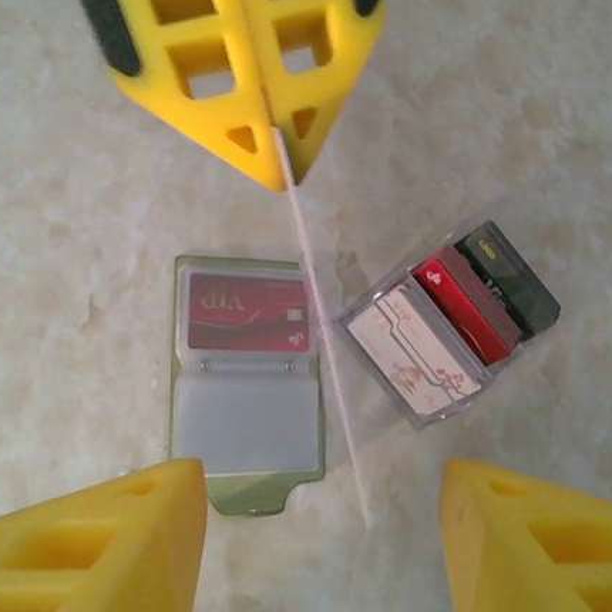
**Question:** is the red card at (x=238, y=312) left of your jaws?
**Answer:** Yes

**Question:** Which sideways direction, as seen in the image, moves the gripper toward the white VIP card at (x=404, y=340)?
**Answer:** Right

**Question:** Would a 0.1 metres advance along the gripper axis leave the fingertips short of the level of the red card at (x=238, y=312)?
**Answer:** Yes

